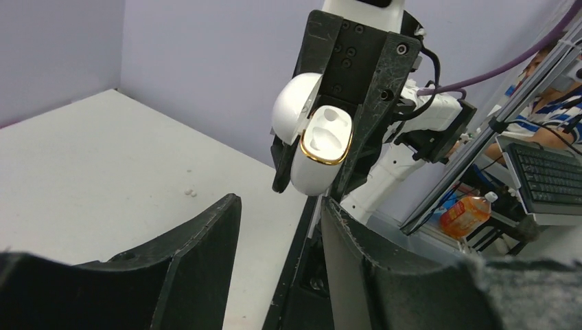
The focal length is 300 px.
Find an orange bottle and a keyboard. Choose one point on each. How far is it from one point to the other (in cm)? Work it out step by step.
Orange bottle: pixel (467, 214), depth ≈ 100.3 cm
Keyboard: pixel (548, 168), depth ≈ 62.9 cm
Gap in the image plane ≈ 16.6 cm
Depth gap = 100.3 - 62.9 = 37.4 cm
Distance = sqrt(gap in the image plane^2 + depth gap^2) = sqrt(16.6^2 + 37.4^2) = 40.9 cm
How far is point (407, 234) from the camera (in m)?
0.921
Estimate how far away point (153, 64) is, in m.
0.906
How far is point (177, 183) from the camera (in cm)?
73.0
